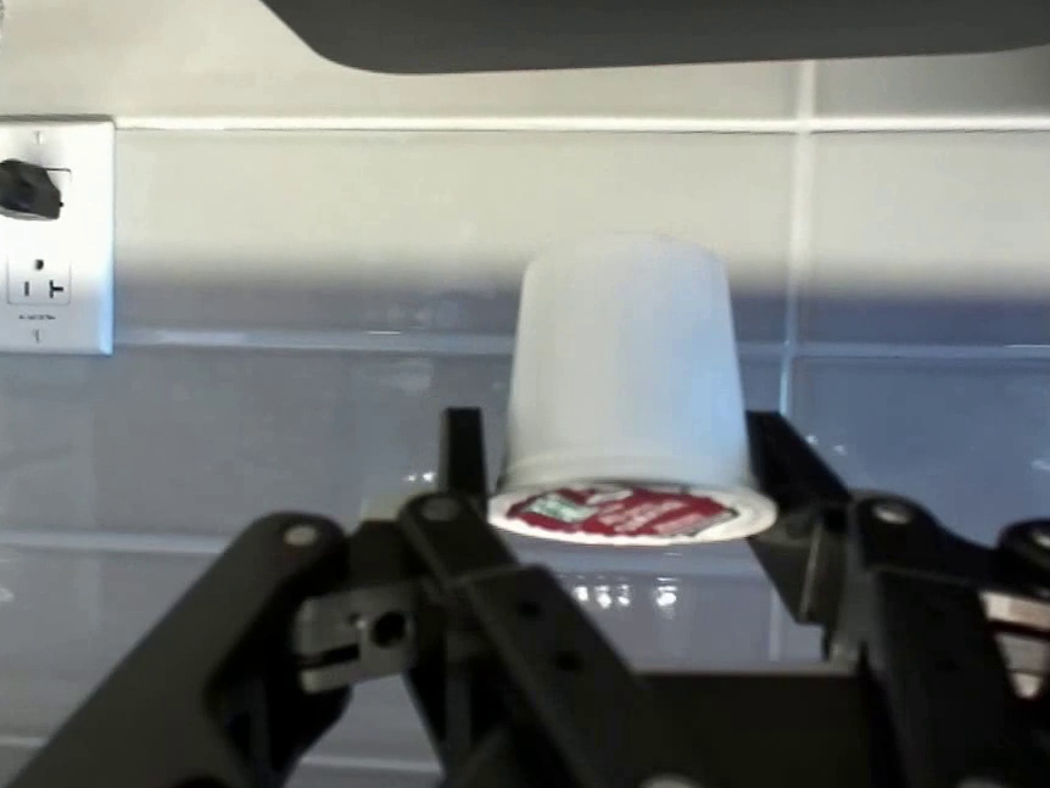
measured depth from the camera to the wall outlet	17.4 inches.
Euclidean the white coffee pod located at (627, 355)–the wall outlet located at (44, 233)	14.7 inches.
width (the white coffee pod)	1.6 inches.
